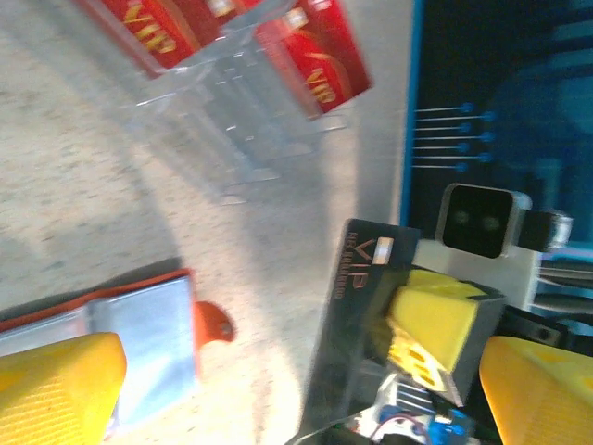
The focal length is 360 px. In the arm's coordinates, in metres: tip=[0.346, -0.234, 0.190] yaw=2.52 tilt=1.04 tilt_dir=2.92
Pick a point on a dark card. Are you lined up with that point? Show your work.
Dark card: pixel (357, 302)
Where the gripper would land, going straight down: (21, 262)
Offset right in the picture ~ 0.050 m
Offset up in the picture ~ -0.002 m
Picture right, in the arm's axes = (cos(yaw), sin(yaw)) = (cos(2.52), sin(2.52)) = (-0.813, 0.582)
Picture up, in the arm's axes = (-sin(yaw), cos(yaw)) = (-0.582, -0.813)
Move = offset right * picture right + offset up * picture up = 0.050 * (-0.813, 0.582) + (-0.002) * (-0.582, -0.813) = (-0.039, 0.031) m
New position = tip + move = (0.346, -0.234) + (-0.039, 0.031) = (0.307, -0.203) m
Distance to move = sqrt((-0.039)**2 + 0.031**2) = 0.050 m
Lined up (within 0.02 m)? 0.050 >= 0.02, so no
